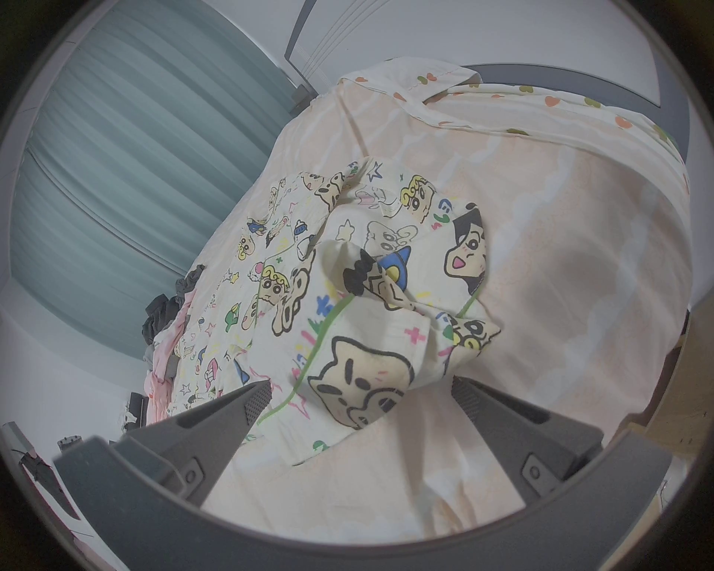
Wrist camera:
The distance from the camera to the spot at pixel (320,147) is 0.27 m.
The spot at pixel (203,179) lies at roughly 1.05 m from the camera.
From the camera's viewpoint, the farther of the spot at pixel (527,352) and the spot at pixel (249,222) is the spot at pixel (249,222).
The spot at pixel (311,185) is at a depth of 0.24 m.
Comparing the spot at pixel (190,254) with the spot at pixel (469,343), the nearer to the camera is the spot at pixel (469,343).
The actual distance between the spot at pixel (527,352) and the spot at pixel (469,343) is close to 0.03 m.
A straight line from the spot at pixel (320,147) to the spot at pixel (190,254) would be 1.67 m long.
